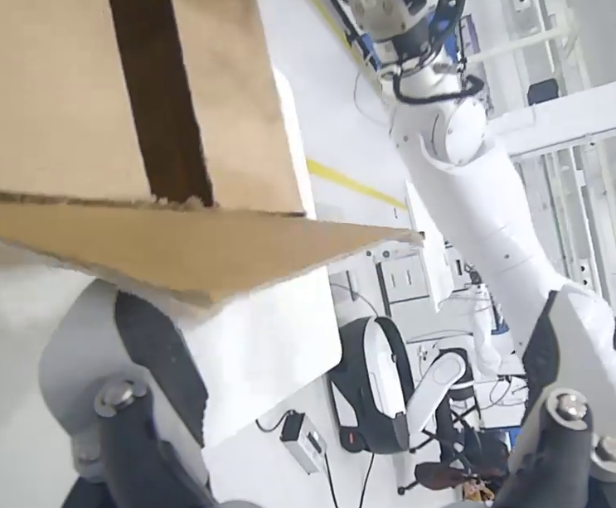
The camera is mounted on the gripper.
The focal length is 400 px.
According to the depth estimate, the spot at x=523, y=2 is 5.14 m from the camera.
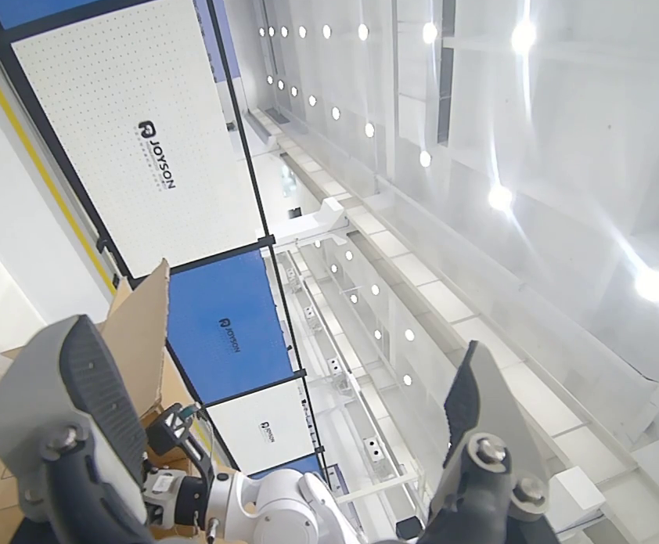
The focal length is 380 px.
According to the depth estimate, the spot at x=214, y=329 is 2.98 m from the camera.
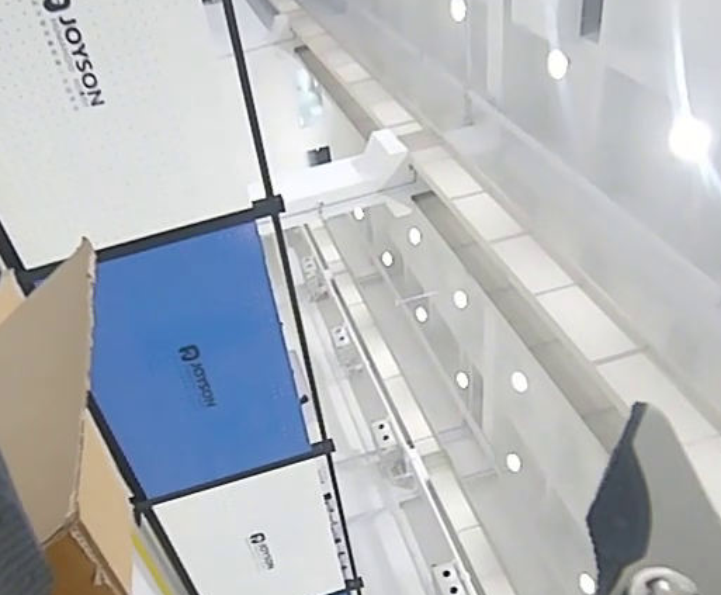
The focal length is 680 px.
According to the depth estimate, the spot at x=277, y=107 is 8.02 m from the camera.
